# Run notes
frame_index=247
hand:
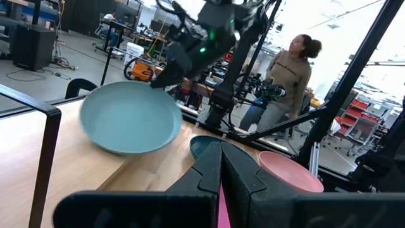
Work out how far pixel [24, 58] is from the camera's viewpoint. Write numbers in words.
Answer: Three hundred one centimetres
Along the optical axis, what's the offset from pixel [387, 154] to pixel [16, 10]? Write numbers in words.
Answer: Two hundred thirty-five centimetres
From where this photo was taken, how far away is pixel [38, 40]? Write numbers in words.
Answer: Two hundred ninety-six centimetres
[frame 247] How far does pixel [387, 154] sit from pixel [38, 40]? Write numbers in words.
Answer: Four hundred one centimetres
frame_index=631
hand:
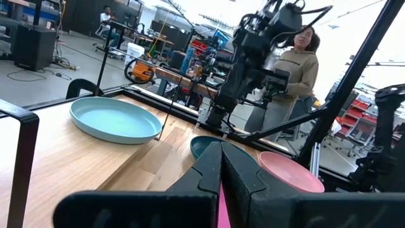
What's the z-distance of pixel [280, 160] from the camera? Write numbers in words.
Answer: Seventy centimetres
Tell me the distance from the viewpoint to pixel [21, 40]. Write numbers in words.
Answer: Two hundred ninety-four centimetres
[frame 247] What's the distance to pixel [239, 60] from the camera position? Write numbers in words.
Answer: Seventy centimetres
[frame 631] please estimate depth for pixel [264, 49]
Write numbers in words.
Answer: Forty-five centimetres
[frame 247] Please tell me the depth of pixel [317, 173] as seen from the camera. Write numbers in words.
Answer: Seventy centimetres
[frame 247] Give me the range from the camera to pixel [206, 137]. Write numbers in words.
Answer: Sixty-two centimetres
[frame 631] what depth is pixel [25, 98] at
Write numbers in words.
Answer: Two hundred twenty-nine centimetres
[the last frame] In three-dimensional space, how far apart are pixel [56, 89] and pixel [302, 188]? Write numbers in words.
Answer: Three hundred twenty-four centimetres
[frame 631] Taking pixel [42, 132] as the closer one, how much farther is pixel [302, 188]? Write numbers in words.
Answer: Twenty-two centimetres
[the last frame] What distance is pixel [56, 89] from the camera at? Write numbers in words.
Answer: Two hundred seventy-nine centimetres
